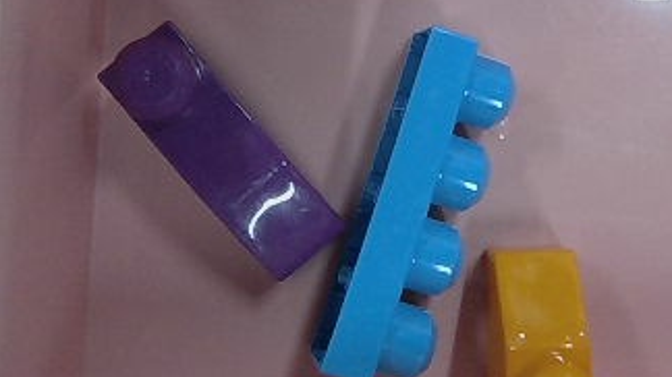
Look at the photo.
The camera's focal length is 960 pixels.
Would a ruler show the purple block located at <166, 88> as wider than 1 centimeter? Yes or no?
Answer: yes
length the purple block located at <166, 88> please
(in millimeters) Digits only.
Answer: 98
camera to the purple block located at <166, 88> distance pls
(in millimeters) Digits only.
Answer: 311
